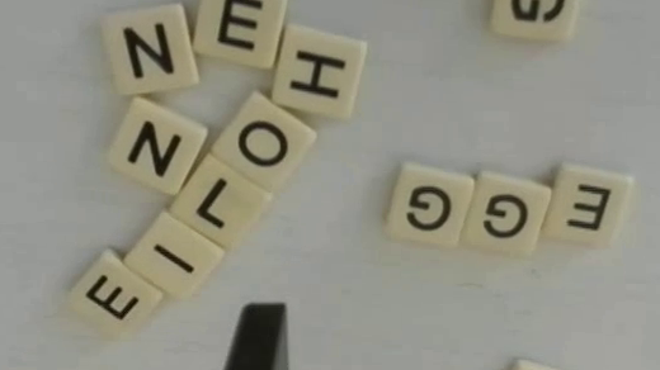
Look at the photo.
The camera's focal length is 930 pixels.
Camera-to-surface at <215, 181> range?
Depth: 224 mm.

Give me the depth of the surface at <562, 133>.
Depth: 220 mm.

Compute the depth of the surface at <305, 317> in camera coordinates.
Estimated at 241 mm.

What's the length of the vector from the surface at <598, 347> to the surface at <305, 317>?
They're about 78 mm apart.

